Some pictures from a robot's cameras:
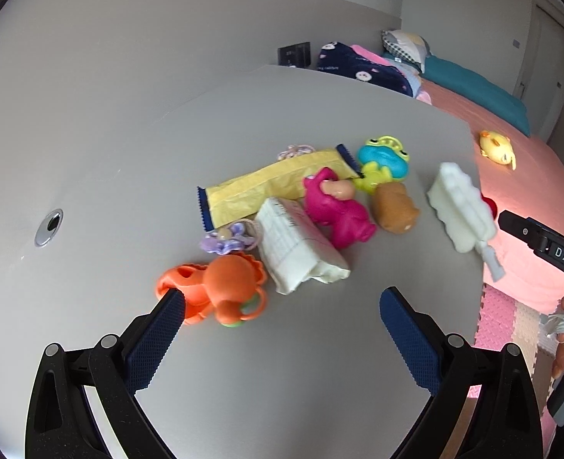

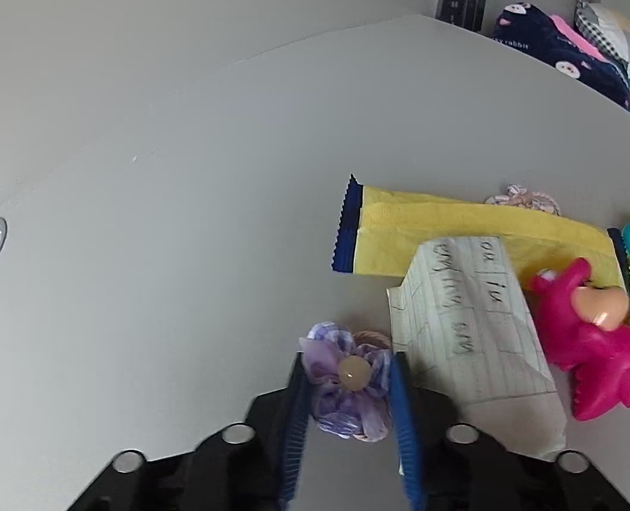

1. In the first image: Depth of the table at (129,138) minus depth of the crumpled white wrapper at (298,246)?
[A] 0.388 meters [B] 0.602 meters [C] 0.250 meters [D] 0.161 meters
[D] 0.161 meters
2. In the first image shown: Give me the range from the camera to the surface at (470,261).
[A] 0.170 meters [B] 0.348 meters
[A] 0.170 meters
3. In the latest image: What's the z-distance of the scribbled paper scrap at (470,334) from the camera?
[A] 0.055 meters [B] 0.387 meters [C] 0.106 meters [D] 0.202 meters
[C] 0.106 meters
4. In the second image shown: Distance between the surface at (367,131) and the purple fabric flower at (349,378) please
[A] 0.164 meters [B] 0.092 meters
[A] 0.164 meters
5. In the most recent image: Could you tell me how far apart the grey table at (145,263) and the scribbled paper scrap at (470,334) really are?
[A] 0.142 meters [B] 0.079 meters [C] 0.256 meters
[A] 0.142 meters
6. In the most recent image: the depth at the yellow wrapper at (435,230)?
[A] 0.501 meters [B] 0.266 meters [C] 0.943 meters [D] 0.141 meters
[D] 0.141 meters
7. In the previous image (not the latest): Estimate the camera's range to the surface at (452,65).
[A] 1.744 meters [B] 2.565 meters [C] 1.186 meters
[C] 1.186 meters
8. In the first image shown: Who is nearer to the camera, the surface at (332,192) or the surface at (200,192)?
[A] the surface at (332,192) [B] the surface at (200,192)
[A] the surface at (332,192)
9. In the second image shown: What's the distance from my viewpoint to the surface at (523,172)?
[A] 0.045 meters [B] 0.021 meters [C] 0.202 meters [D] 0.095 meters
[C] 0.202 meters
